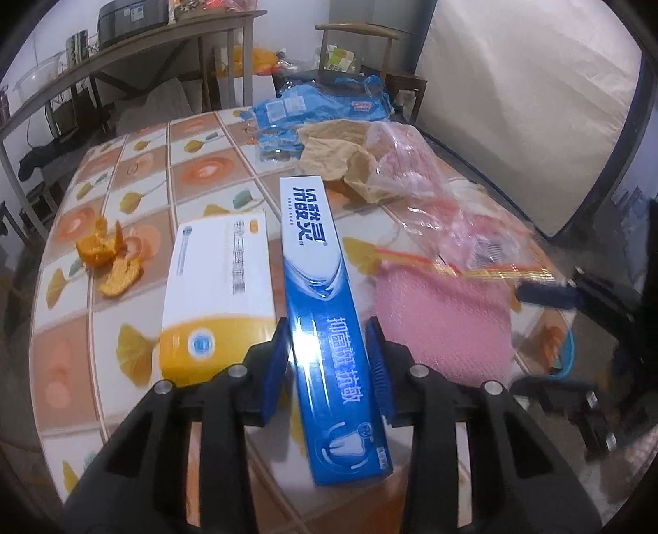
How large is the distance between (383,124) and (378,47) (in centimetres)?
168.5

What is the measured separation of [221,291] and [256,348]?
0.051 meters

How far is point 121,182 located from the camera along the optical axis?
246mm

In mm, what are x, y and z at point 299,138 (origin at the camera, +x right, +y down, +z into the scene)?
(-36, -144, 271)

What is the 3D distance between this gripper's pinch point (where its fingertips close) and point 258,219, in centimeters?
9.1

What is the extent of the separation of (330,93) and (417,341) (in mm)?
378

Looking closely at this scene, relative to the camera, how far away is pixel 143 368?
4.87 inches

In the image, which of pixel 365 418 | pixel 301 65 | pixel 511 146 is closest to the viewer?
pixel 365 418

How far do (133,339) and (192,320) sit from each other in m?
0.072

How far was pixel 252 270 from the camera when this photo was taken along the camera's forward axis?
0.145 meters

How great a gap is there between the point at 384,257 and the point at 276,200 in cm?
11.9

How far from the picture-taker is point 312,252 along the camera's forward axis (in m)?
0.137

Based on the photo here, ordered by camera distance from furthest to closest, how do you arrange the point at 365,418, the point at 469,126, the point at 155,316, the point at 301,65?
the point at 301,65, the point at 469,126, the point at 155,316, the point at 365,418

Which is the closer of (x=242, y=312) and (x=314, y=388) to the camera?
(x=314, y=388)

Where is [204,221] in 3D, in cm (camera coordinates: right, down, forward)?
(-9.1, -2.8, 16.5)

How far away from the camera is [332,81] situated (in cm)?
33.4

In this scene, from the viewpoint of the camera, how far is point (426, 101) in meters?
1.425

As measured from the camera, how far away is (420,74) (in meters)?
1.363

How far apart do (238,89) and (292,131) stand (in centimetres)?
145.5

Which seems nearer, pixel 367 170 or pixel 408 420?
pixel 408 420

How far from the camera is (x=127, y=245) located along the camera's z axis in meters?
0.184

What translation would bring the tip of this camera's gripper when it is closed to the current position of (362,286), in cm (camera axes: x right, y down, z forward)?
(2.4, -1.5, 5.7)

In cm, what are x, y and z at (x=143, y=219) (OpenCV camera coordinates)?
(-19.5, -4.3, 20.8)

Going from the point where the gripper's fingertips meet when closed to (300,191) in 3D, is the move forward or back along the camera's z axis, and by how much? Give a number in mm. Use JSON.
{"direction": "forward", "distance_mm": 39}

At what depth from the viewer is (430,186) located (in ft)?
0.813

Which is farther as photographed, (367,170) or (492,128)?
(492,128)

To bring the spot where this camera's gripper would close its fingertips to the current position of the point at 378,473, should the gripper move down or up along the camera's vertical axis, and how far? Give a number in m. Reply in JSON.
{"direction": "down", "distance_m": 0.046}
